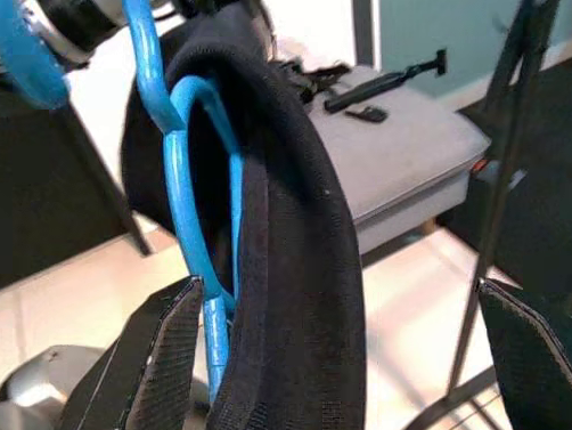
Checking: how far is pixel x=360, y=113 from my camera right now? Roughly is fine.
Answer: approx. 43in
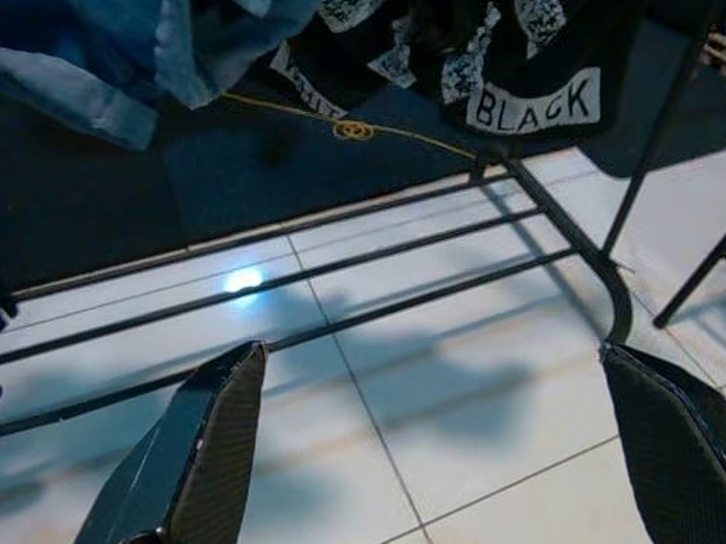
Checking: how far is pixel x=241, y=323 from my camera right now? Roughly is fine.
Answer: approx. 38in
